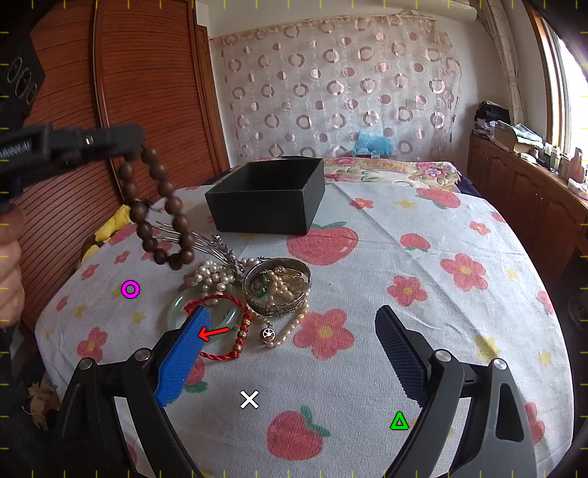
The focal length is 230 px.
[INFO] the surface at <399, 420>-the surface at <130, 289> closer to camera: The surface at <399, 420>.
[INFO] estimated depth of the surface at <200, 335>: 9.4 centimetres.
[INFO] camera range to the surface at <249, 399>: 12.0 centimetres.
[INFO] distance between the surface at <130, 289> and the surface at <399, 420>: 29.1 centimetres.
